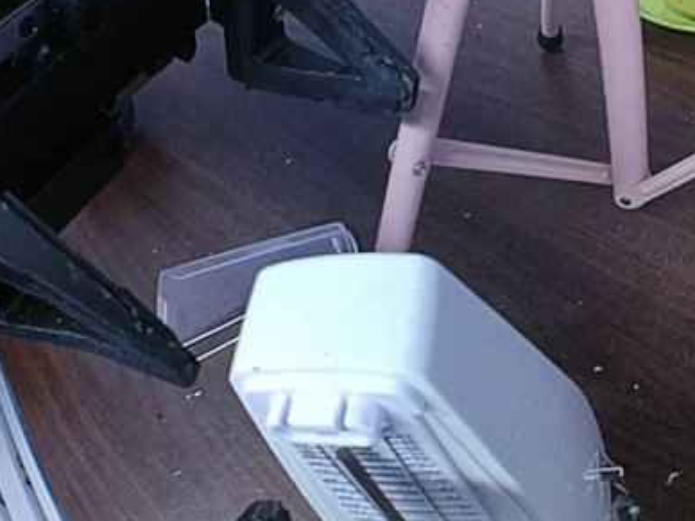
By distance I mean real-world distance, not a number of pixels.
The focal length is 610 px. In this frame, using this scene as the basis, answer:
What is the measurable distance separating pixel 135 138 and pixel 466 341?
54.4 cm

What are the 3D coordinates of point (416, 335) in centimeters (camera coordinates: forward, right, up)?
(10.0, 1.1, -1.3)

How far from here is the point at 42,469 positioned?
37.3 centimetres

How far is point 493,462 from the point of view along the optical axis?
0.369 ft

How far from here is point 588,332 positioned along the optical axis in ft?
0.955

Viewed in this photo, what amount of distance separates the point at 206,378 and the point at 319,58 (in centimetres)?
24.3

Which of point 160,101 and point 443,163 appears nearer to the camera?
point 443,163

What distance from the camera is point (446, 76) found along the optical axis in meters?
0.188

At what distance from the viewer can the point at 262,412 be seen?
0.108 metres

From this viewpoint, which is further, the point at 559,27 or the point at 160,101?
the point at 160,101

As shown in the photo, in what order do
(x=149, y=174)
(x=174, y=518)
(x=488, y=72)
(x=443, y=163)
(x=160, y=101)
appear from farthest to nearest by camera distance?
1. (x=160, y=101)
2. (x=149, y=174)
3. (x=488, y=72)
4. (x=174, y=518)
5. (x=443, y=163)

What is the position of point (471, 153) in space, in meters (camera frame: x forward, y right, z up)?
(0.239, 0.050, 0.043)

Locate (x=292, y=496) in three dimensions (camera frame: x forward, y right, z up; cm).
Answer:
(30.1, -3.1, -12.3)

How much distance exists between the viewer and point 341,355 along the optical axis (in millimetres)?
101

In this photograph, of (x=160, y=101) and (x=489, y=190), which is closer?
(x=489, y=190)

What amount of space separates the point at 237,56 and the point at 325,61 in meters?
0.035

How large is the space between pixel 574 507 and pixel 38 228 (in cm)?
14.8

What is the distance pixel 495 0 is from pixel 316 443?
49.5 centimetres

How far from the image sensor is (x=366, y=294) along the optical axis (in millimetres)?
107

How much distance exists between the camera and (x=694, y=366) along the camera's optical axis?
0.842 ft

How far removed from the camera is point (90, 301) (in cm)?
11.1

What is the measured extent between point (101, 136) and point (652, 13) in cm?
40.9

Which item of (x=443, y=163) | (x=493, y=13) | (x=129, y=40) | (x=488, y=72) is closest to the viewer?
(x=129, y=40)
